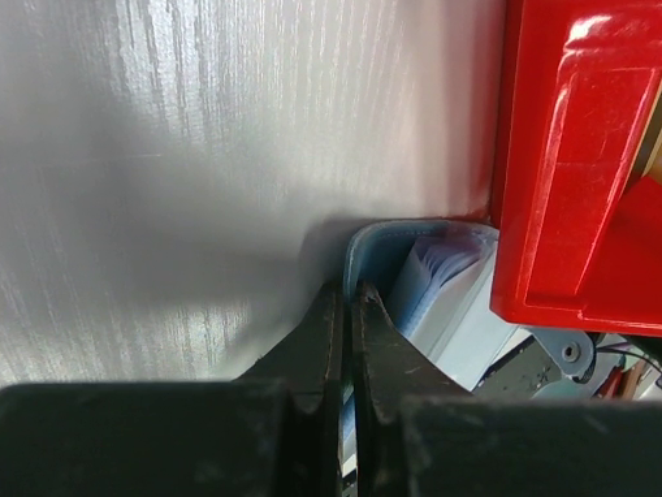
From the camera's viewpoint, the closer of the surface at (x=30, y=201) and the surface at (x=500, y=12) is the surface at (x=30, y=201).
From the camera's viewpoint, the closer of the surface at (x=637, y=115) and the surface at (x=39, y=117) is the surface at (x=39, y=117).
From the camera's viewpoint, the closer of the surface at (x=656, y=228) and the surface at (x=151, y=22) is the surface at (x=151, y=22).
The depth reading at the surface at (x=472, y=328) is 25.5 cm.
